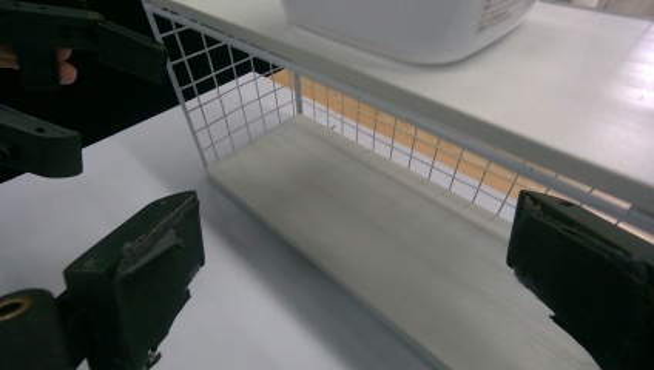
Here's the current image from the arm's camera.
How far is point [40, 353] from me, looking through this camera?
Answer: 1.9 in
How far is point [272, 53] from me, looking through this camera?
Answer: 7.4 in
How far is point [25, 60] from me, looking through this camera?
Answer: 7.2 in
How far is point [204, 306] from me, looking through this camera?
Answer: 11.3 in
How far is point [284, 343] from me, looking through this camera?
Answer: 10.4 in
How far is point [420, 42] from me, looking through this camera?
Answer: 5.5 in
